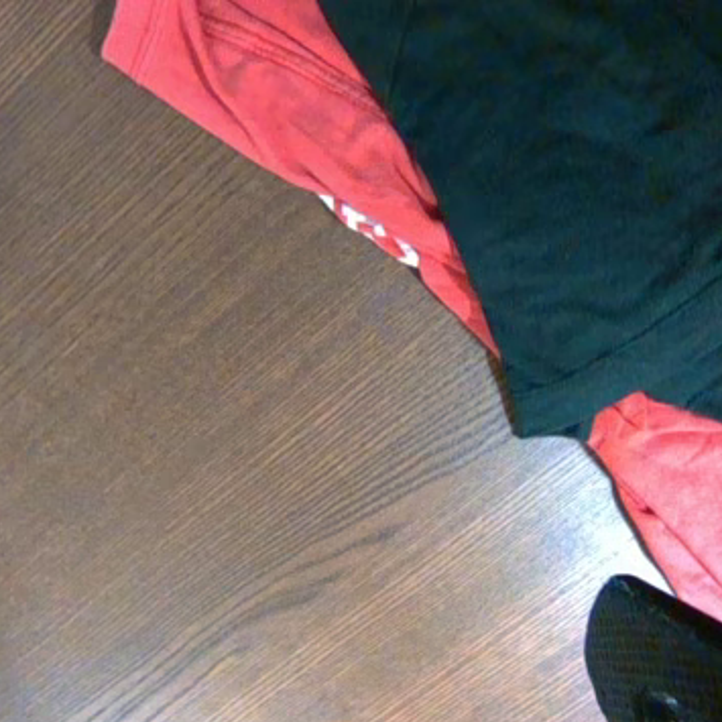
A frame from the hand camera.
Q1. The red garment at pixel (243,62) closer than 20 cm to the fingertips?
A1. No

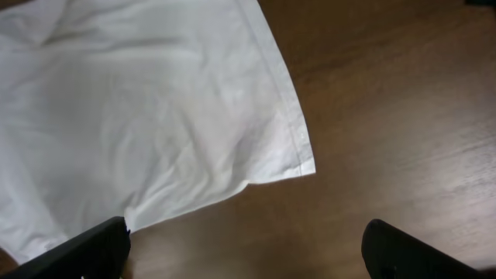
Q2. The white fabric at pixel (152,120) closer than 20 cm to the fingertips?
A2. No

